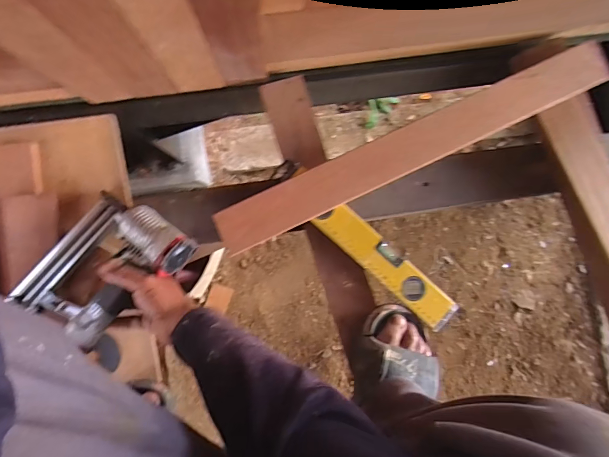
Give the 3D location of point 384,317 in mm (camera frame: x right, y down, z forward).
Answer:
(116, 130, 578)

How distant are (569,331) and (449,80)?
4.308ft

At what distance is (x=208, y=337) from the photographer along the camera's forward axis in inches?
17.32

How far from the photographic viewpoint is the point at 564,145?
2.028 ft

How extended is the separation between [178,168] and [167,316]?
0.841 m

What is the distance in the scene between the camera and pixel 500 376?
1.544 meters

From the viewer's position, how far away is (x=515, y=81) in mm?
588

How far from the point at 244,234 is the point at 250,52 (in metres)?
0.235

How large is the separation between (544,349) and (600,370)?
24.6cm

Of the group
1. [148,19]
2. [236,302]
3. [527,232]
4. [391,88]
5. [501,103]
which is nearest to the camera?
[148,19]

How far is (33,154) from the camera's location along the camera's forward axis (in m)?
0.587

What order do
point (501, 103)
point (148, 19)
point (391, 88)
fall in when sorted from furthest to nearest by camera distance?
point (391, 88) → point (501, 103) → point (148, 19)

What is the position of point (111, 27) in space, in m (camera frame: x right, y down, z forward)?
(-0.194, -0.201, 0.401)

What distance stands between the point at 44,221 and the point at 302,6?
491 millimetres

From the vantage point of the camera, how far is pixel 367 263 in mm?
585

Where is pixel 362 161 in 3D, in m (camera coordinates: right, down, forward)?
(0.085, -0.097, 0.580)

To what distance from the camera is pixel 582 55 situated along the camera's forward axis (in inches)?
24.14

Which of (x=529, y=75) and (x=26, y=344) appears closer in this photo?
(x=26, y=344)

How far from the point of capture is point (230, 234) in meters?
0.552

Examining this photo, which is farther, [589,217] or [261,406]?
[589,217]

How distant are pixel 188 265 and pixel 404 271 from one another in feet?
2.863

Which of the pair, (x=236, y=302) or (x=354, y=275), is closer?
(x=354, y=275)

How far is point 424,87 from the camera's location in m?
0.831
